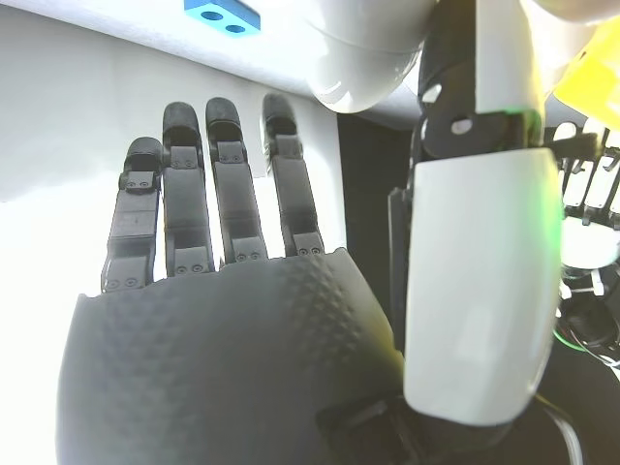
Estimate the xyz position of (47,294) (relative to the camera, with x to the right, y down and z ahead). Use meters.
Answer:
(-0.227, 0.038, 0.253)

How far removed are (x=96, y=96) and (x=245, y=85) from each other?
0.18m

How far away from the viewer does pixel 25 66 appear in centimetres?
23.3

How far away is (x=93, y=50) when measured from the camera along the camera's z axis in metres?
0.27

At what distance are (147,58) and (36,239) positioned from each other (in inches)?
8.00

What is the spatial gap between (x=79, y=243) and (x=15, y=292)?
61 mm

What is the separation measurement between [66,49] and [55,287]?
20.8cm

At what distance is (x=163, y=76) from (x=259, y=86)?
5.20 inches

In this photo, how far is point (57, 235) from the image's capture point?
25.6 centimetres

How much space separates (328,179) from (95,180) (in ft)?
1.16

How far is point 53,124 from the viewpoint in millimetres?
249

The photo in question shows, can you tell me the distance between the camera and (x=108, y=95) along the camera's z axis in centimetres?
27.8

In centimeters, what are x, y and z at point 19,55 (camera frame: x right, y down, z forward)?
(-23.7, -15.8, 23.0)

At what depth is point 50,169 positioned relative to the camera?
24.9 cm

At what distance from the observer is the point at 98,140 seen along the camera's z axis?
0.28 metres

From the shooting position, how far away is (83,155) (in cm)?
26.8

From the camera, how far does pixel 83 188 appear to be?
0.883 ft

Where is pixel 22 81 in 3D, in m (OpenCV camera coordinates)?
(-0.235, -0.137, 0.232)
